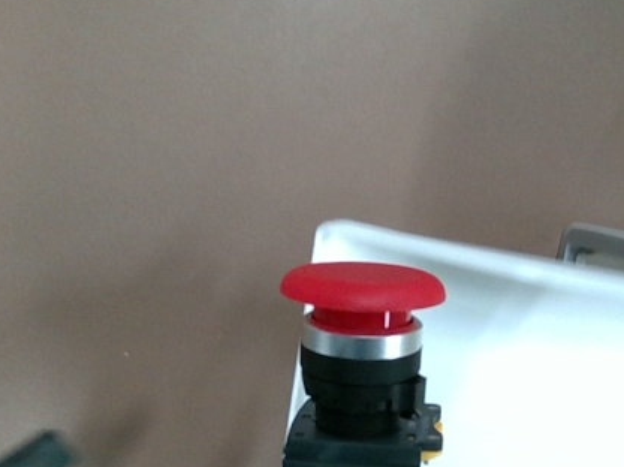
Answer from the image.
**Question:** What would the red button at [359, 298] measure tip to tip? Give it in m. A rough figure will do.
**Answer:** 0.04

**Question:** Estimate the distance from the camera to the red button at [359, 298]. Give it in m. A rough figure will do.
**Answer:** 0.13

